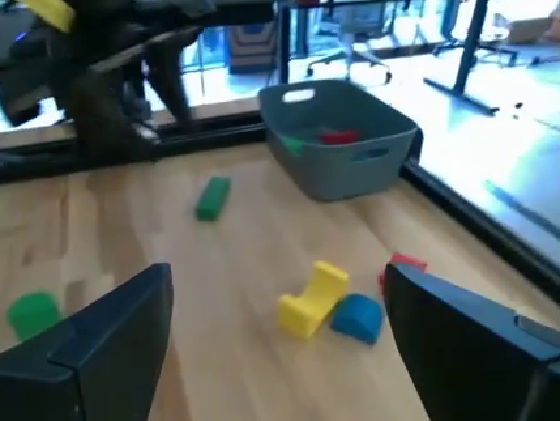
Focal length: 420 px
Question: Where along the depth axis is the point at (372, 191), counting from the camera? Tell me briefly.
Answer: 51.8 cm.

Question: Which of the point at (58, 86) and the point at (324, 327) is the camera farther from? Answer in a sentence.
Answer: The point at (324, 327) is more distant.

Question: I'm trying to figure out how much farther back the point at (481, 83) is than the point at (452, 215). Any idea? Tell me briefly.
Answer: 281.3 cm.

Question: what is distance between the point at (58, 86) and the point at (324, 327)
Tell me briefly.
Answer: roughly 26.9 cm

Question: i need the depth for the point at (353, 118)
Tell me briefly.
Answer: Depth: 61.9 cm.

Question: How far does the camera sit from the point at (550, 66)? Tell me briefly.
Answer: 364.3 cm.

